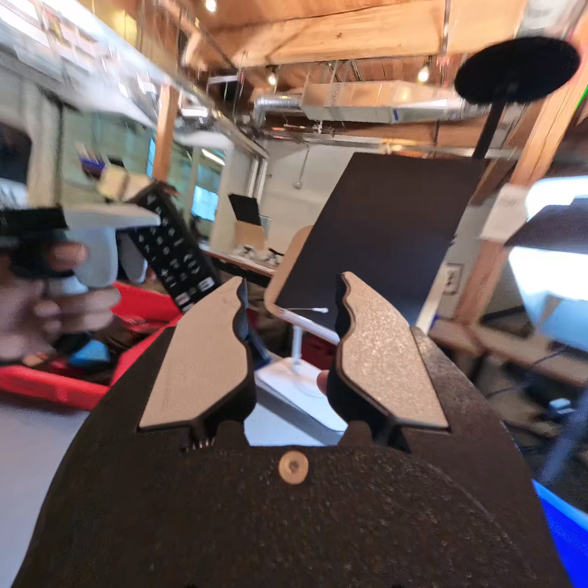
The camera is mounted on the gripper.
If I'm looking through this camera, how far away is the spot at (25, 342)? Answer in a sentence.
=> The picture puts the spot at (25, 342) at a depth of 19.6 cm.
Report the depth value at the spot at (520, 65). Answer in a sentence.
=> The camera is separated from the spot at (520, 65) by 93.8 cm.
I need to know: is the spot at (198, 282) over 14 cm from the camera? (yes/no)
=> yes
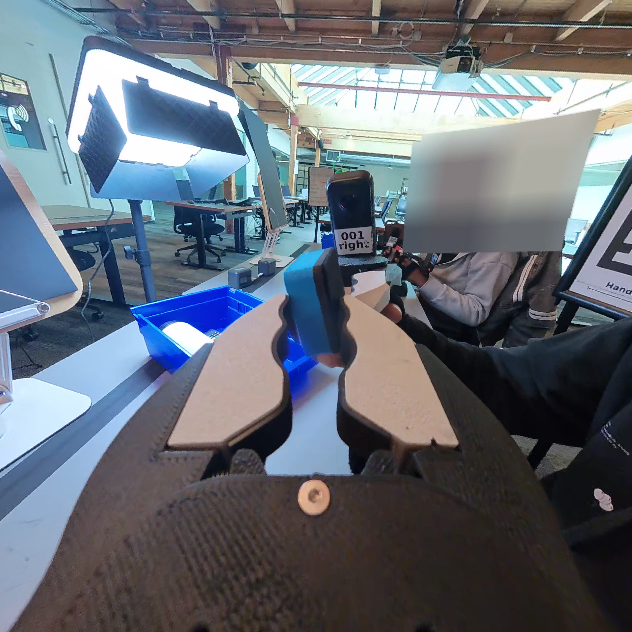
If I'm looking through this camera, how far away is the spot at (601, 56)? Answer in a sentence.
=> The picture puts the spot at (601, 56) at a depth of 357.9 cm.
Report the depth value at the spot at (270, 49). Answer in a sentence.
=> The camera is separated from the spot at (270, 49) by 425.0 cm.
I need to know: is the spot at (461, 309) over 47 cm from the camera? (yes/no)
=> yes
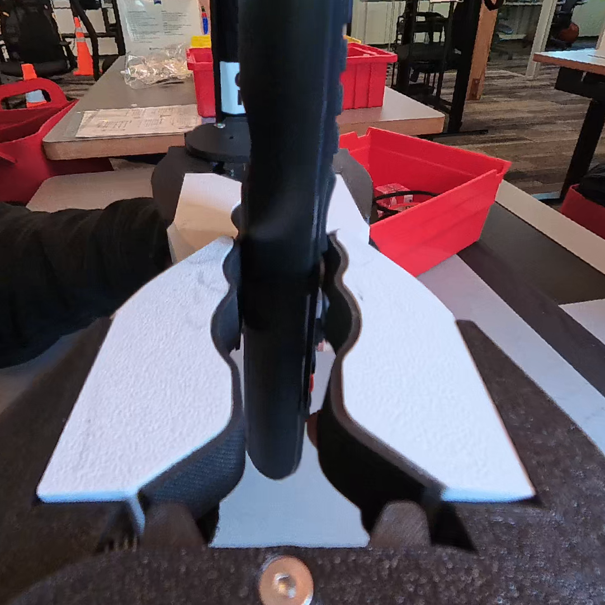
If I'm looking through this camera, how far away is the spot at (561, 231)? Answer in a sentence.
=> The picture puts the spot at (561, 231) at a depth of 59.9 cm.
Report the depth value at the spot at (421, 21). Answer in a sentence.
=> The camera is separated from the spot at (421, 21) by 370.5 cm.
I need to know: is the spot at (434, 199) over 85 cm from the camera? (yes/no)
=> no
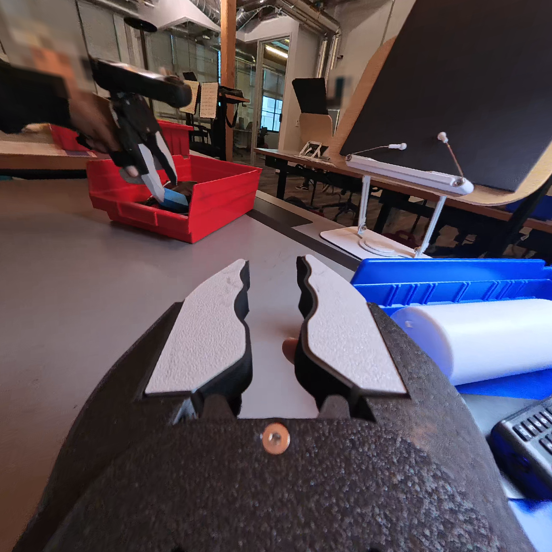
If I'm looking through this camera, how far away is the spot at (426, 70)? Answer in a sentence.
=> The picture puts the spot at (426, 70) at a depth of 37.9 cm.
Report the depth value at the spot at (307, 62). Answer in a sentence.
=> The camera is separated from the spot at (307, 62) by 449.5 cm.
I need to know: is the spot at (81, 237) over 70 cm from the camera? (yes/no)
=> no
